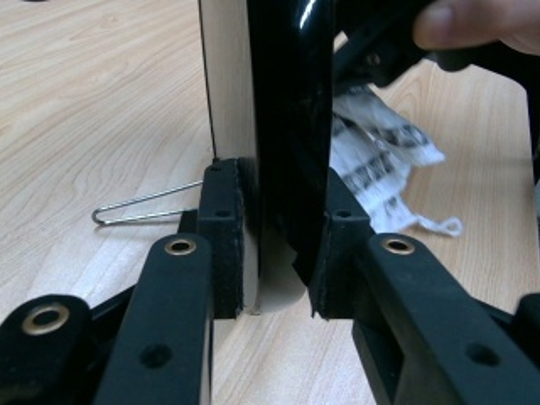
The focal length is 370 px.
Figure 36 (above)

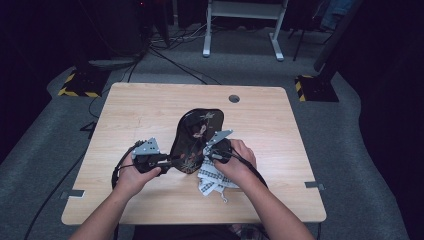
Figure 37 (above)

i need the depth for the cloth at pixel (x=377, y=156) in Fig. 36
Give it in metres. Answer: 0.217 m
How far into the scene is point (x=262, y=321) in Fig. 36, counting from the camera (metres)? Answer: 0.185 m
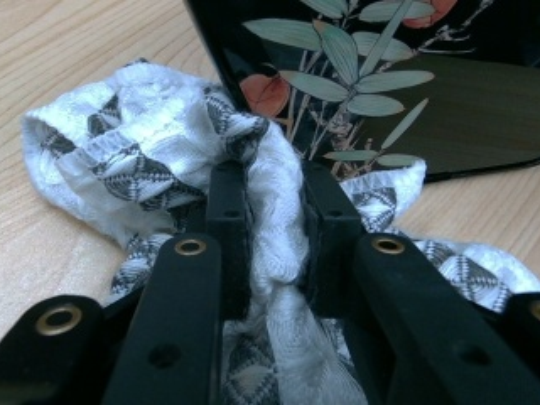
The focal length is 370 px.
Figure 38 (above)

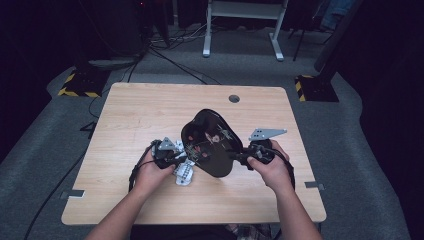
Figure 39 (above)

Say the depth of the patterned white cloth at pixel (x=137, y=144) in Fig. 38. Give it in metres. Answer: 0.089 m
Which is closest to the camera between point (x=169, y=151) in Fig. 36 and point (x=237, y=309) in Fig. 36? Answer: point (x=237, y=309) in Fig. 36
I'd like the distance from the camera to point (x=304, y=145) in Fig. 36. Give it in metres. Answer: 0.073 m
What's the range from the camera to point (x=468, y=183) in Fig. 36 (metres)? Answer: 0.303 m
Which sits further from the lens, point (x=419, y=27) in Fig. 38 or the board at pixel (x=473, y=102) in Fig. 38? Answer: the board at pixel (x=473, y=102) in Fig. 38
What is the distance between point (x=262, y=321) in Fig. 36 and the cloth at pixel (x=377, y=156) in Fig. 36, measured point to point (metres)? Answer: 0.113 m
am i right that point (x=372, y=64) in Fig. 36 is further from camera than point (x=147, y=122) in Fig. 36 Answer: nope
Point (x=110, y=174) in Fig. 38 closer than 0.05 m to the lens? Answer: nope
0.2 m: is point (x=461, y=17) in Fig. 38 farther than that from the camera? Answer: nope
